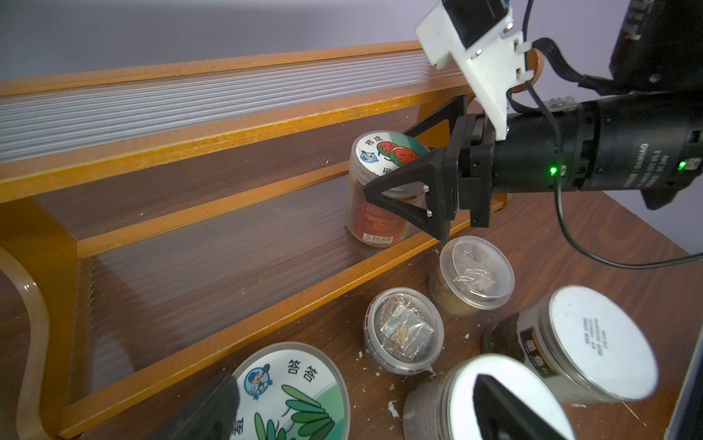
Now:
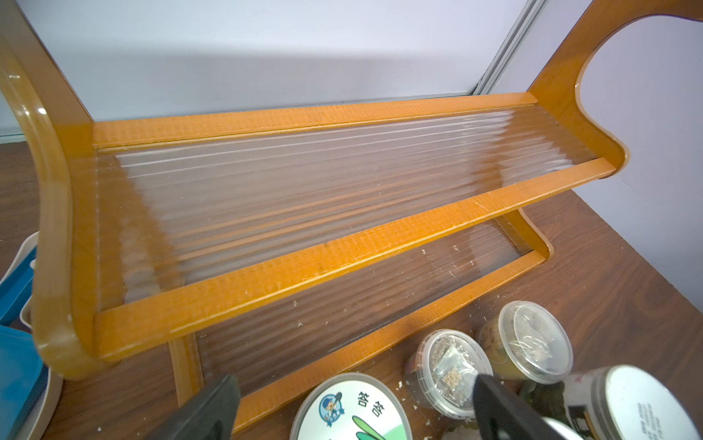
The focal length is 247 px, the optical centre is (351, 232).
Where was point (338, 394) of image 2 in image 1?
[266, 366]
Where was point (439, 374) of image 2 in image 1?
[388, 333]
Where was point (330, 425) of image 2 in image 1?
[256, 398]
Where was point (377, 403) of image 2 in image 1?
[309, 368]
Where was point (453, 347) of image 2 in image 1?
[401, 304]
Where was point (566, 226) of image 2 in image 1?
hidden
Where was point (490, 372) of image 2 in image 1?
[440, 321]
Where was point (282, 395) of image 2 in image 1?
hidden
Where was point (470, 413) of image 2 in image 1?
[422, 366]
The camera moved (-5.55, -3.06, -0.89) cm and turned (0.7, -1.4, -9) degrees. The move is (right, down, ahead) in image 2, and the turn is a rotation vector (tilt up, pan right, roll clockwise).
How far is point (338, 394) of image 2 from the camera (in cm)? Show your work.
Match in image 1: (266, 366)
Lens distortion: small, but non-square pixels can throw off triangulation
Estimated depth: about 17.2 cm
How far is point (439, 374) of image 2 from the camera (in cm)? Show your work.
Match in image 1: (388, 333)
Lens distortion: small, but non-square pixels can throw off triangulation
Estimated depth: about 22.1 cm
